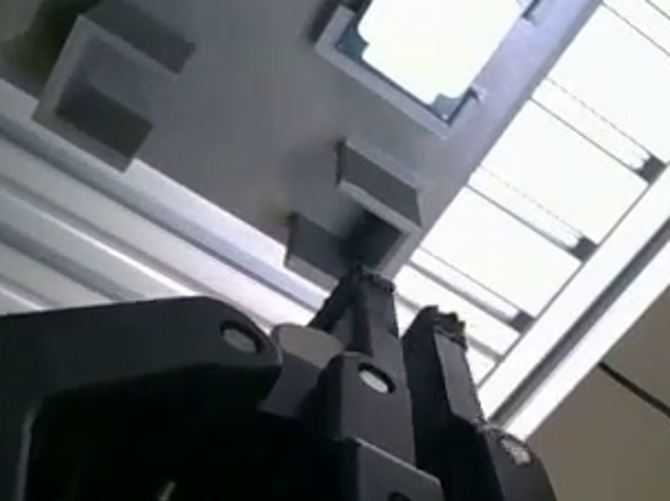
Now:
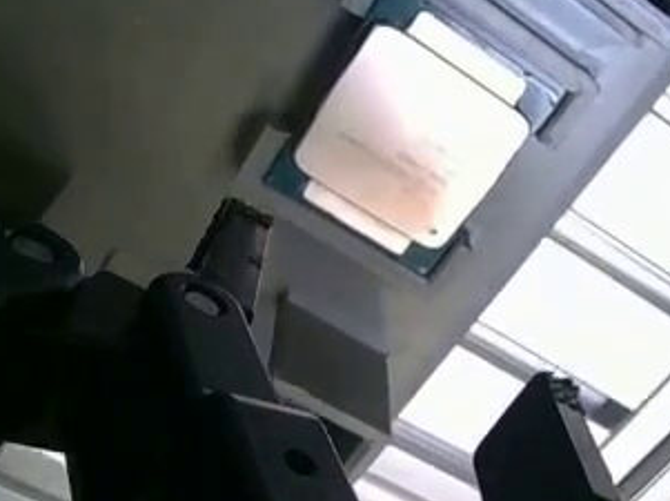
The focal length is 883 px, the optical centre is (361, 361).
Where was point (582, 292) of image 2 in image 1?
[557, 145]
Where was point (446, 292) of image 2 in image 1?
[460, 139]
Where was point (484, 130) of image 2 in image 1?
[488, 10]
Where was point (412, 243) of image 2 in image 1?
[439, 95]
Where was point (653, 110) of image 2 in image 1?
[604, 2]
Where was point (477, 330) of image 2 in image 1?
[479, 173]
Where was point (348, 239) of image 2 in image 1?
[393, 92]
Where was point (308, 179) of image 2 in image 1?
[366, 45]
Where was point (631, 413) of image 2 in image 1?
[595, 247]
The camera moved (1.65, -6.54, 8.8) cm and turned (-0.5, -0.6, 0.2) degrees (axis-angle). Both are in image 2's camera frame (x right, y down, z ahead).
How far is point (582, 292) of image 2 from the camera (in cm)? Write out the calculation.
Match in image 1: (557, 145)
Lens distortion: small
Without the rotation = (557, 145) rotated by (0.5, 0.6, -0.2) degrees = (566, 136)
Disparity in y = 136 - 292 = -156 px
Pixels from centre = 136 - 361 = -225 px
Depth = (focal length × move down - pixels from centre × move ahead) / disparity = (883 × (-6.54) - (-225) × 8.8) / (-156) = (-5774.82 - (-1980)) / (-156) = -3794.82 / (-156) = 24.3 cm
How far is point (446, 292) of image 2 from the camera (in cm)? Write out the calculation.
Match in image 1: (460, 139)
Lens distortion: small
Without the rotation = (460, 139) rotated by (0.5, 0.6, -0.2) degrees = (469, 130)
Disparity in y = 130 - 292 = -162 px
Pixels from centre = 130 - 361 = -231 px
Depth = (focal length × move down - pixels from centre × move ahead) / disparity = (883 × (-6.54) - (-231) × 8.8) / (-162) = (-5774.82 - (-2032.8)) / (-162) = -3742.02 / (-162) = 23.1 cm
